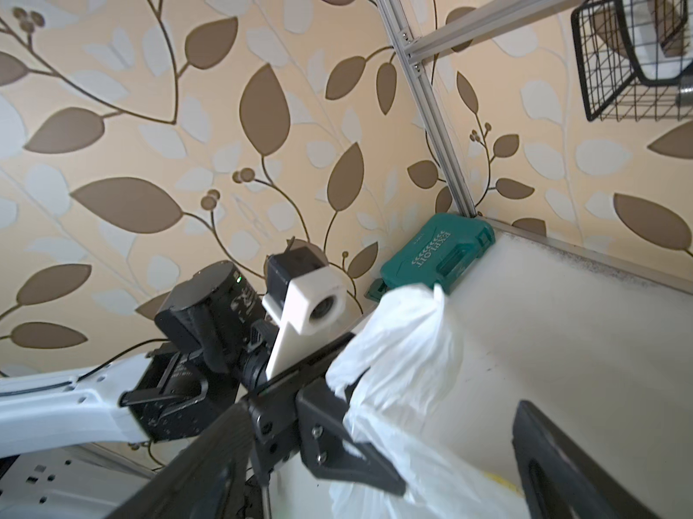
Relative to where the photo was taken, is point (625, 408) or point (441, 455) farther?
point (625, 408)

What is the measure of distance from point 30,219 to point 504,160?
86.2 cm

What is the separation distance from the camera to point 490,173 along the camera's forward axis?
2.094 feet

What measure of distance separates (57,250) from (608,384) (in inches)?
34.97

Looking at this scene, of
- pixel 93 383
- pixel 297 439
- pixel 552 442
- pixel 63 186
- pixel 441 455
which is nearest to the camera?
pixel 552 442

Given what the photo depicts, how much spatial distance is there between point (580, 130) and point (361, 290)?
56.6 cm

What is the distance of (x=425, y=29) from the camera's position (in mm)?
562

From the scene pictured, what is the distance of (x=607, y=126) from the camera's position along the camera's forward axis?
360 millimetres

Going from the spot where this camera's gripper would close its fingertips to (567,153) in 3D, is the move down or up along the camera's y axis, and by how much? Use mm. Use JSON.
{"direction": "up", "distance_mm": 211}

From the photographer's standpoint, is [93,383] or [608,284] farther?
[608,284]

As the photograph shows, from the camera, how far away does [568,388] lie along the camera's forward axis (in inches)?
14.89

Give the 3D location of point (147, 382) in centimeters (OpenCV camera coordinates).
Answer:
(-17.8, 10.4, 28.8)

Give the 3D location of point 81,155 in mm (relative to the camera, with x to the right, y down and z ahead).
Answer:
(-435, -162, 531)

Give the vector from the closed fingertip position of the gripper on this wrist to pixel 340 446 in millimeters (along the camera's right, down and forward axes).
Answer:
(-14, 67, 101)

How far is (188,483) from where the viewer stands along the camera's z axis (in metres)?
0.074

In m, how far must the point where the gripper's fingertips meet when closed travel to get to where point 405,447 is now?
0.065

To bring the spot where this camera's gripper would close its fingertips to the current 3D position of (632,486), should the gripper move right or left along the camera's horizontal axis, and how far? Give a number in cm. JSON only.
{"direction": "right", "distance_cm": 29.7}

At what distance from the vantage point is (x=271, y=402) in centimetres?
19.9

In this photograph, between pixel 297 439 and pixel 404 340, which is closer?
pixel 404 340

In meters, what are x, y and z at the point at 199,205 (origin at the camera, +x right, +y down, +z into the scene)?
(-0.284, -0.101, 0.607)

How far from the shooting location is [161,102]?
538mm

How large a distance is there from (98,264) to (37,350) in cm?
18.9

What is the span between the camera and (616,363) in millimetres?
362

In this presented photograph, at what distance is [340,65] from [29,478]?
28.41 inches

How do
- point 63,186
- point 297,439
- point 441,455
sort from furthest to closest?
point 63,186 → point 297,439 → point 441,455

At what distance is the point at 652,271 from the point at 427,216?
1.568 feet

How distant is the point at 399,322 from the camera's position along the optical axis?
162 mm
